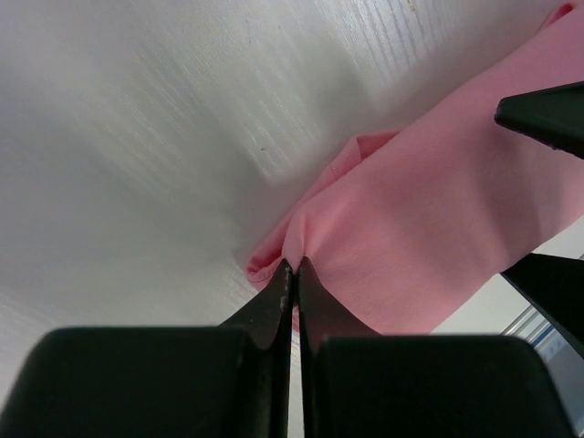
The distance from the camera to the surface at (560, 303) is 16.5 centimetres.
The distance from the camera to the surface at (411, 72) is 16.1 centimetres.
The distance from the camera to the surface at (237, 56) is 12.5 centimetres.
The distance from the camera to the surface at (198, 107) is 12.6 centimetres.
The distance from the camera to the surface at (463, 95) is 15.6 centimetres.
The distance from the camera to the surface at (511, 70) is 15.6 centimetres.
